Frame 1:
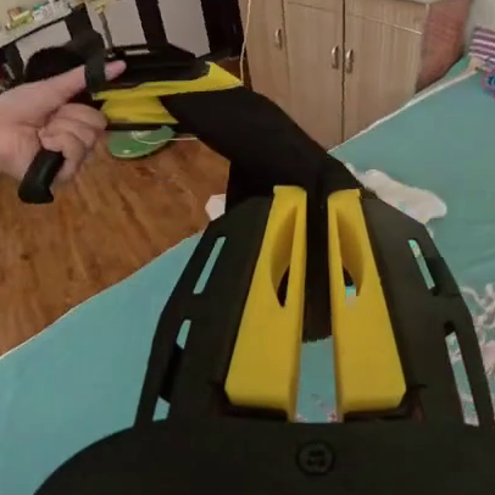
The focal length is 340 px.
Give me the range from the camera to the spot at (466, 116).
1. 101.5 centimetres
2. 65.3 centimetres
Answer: 1
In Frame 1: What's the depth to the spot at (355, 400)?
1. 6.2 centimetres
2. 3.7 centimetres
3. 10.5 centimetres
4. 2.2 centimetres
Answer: 1
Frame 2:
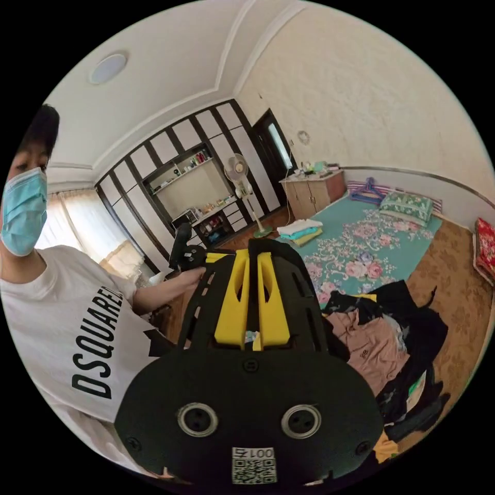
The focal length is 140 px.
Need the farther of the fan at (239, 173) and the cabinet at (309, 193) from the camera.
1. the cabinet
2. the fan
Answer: 2
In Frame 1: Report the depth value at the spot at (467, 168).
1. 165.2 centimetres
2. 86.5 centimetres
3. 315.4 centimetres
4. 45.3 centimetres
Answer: 2
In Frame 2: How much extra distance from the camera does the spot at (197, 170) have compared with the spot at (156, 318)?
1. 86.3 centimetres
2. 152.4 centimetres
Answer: 1
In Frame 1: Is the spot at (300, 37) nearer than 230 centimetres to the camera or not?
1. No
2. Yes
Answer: 2
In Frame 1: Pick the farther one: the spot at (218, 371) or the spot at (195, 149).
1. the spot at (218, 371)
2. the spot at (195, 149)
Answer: 2
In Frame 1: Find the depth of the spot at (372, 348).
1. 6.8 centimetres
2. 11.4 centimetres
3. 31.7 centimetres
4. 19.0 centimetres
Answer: 1
